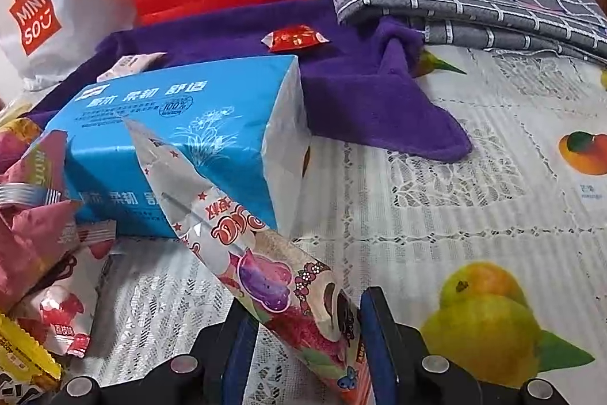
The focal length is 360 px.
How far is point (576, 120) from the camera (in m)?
0.21
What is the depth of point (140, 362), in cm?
12.5
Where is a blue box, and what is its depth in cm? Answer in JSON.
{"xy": [233, 114], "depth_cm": 13.8}
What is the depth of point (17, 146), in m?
0.18
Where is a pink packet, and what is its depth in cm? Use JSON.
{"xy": [288, 288], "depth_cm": 9.9}
